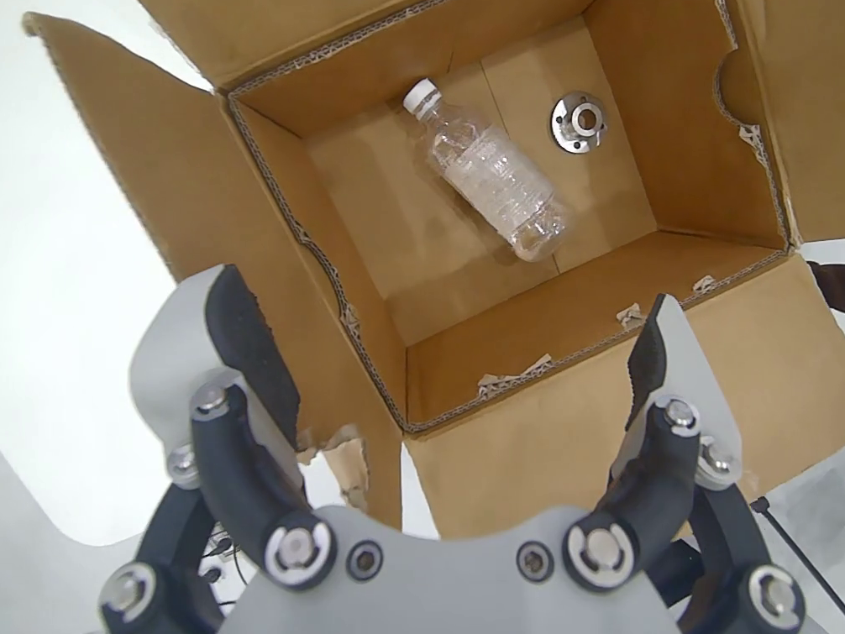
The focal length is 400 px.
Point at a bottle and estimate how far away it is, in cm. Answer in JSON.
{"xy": [492, 170], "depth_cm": 34.9}
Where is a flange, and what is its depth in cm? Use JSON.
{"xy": [580, 123], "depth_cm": 38.3}
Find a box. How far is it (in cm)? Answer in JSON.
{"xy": [689, 109], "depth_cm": 30.0}
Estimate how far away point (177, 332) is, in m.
0.09
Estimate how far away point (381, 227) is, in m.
0.39
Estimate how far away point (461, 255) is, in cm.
40.0
